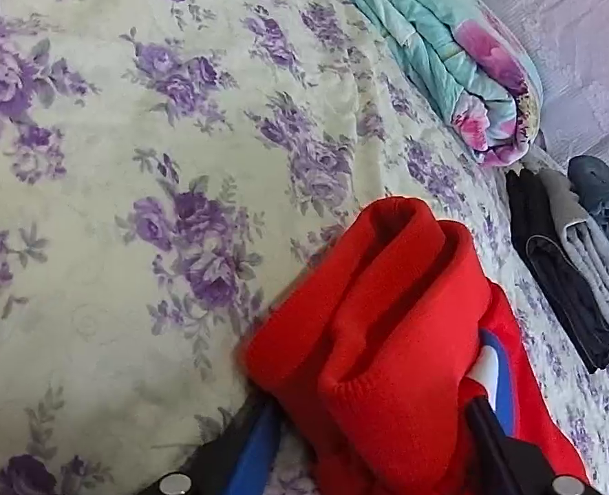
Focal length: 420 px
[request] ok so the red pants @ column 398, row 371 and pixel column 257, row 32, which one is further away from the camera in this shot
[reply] pixel column 257, row 32
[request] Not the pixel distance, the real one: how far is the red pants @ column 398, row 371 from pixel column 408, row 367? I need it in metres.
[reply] 0.004 metres
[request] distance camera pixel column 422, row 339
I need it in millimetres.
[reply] 105 millimetres
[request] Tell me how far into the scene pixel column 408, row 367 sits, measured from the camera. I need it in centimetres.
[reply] 9.7 centimetres
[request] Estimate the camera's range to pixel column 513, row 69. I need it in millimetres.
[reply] 405 millimetres
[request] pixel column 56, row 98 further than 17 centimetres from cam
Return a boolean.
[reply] false
